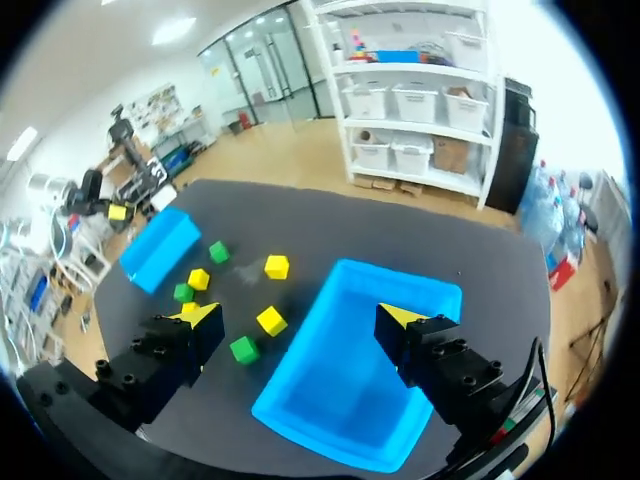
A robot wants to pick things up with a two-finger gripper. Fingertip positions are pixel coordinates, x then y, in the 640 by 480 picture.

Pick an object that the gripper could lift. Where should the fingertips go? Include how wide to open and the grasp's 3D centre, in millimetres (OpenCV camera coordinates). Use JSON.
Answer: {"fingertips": [[229, 360], [267, 336]], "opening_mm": 77, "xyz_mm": [-91, 175, 278]}

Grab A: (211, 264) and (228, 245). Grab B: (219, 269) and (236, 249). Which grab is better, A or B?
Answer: A

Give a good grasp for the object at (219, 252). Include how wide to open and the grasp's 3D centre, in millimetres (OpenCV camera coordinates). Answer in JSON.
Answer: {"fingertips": [[211, 260], [231, 249]], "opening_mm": 54, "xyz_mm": [-189, 47, 438]}

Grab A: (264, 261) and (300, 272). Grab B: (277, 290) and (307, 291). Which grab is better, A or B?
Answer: A

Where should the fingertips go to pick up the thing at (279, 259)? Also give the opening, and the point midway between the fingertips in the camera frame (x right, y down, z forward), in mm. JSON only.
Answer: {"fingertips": [[278, 289], [282, 252]], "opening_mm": 78, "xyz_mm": [-48, 65, 371]}

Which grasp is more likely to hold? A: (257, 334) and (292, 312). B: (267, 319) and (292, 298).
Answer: A

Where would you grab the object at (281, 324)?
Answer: [[262, 334], [288, 313]]

